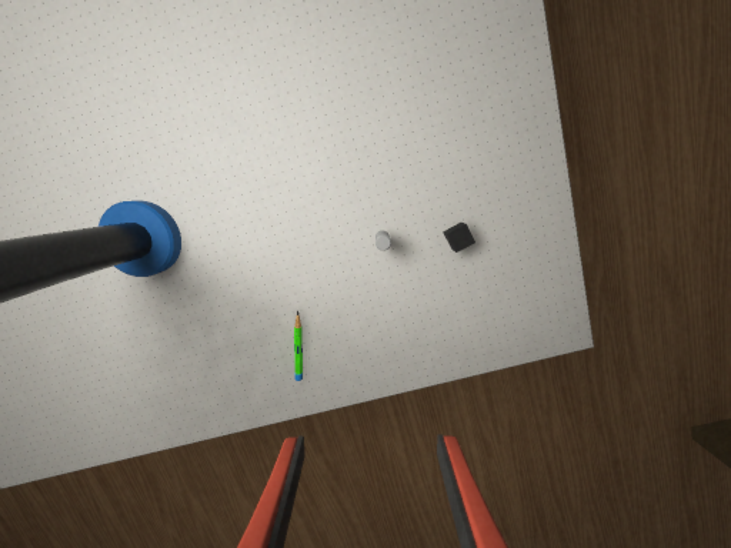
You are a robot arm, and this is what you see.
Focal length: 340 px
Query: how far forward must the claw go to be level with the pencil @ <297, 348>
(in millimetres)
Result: Estimated 312 millimetres.
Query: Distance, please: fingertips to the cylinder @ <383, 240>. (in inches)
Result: About 10.9 inches from the cylinder @ <383, 240>.
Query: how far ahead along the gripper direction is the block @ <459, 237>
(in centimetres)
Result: Approx. 29.5 centimetres.
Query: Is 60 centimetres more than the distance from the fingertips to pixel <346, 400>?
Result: yes
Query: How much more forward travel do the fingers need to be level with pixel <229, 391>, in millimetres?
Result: Roughly 323 millimetres.
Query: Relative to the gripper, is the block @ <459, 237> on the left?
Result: no
